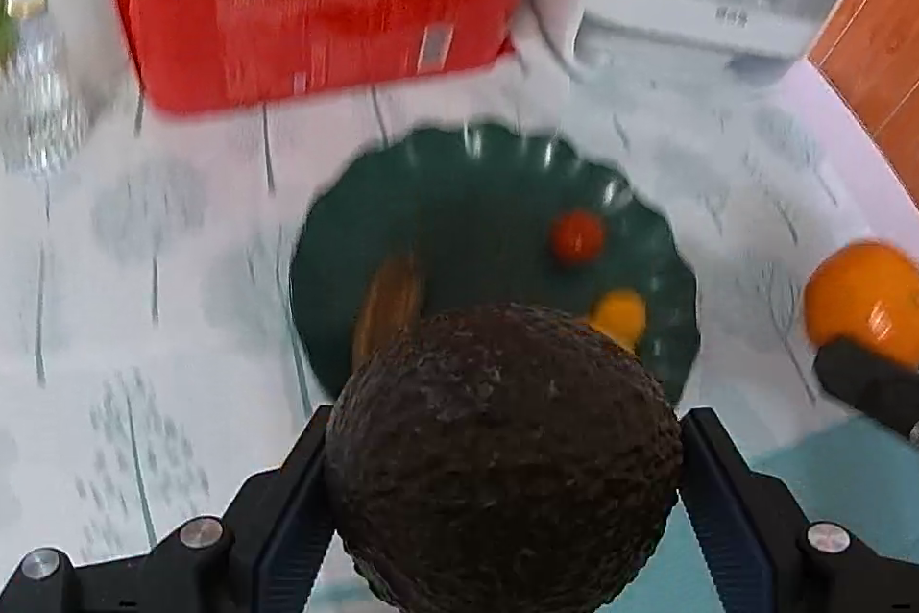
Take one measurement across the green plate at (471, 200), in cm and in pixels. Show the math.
Physical size ≈ 24.5 cm
Opposite edges: (292, 258), (687, 265)
Size in the image = √((687 - 292)² + (265 - 258)²) = 395 px
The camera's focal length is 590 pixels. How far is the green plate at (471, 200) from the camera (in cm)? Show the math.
Depth = focal length · physical size / size in the image = 590 · 24.5 / 395 = 36.6 cm
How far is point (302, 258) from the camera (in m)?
0.319
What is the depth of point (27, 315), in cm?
27.7
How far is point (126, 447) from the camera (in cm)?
26.0
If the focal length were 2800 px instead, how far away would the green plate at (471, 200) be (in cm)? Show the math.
Depth = focal length · physical size / size in the image = 2800 · 24.5 / 395 = 173.7 cm
